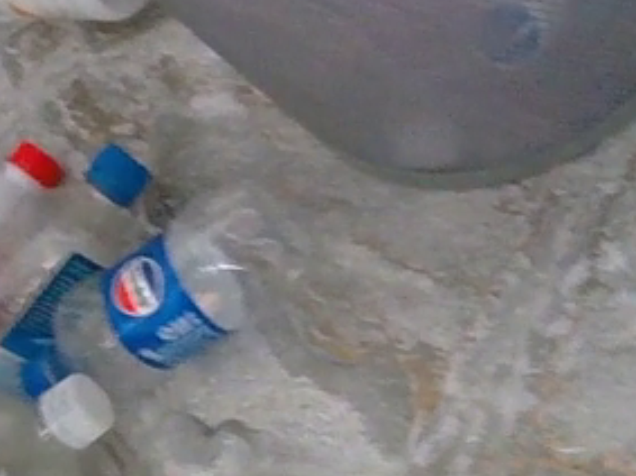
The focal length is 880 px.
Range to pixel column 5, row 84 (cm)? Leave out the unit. 56.9
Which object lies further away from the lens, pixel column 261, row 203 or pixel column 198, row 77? pixel column 198, row 77
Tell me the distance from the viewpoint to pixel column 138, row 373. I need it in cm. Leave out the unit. 44.2
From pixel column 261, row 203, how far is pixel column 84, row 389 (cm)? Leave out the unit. 12.3
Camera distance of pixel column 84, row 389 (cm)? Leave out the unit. 40.6
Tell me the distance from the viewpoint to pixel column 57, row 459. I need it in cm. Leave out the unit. 42.7
